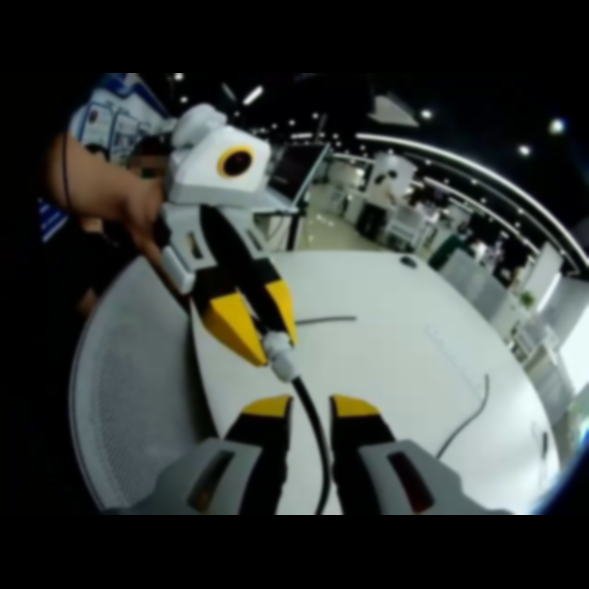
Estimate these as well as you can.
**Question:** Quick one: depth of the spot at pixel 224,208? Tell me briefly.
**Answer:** I'd estimate 13.4cm.

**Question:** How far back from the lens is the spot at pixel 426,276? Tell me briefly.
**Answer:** Around 85.2cm.

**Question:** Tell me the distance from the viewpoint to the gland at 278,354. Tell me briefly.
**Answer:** About 11.0cm.

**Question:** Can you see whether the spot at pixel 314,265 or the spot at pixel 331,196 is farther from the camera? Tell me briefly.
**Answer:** The spot at pixel 331,196 is further away.

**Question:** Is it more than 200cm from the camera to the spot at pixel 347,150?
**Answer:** yep

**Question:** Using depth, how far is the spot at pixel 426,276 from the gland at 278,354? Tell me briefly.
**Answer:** My estimate is 99.7cm.

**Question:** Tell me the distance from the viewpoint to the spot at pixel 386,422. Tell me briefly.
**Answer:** Its depth is about 27.0cm.

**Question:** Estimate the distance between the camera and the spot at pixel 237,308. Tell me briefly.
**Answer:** 10.8cm or so.

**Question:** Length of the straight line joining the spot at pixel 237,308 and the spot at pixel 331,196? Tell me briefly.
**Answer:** roughly 488.6cm

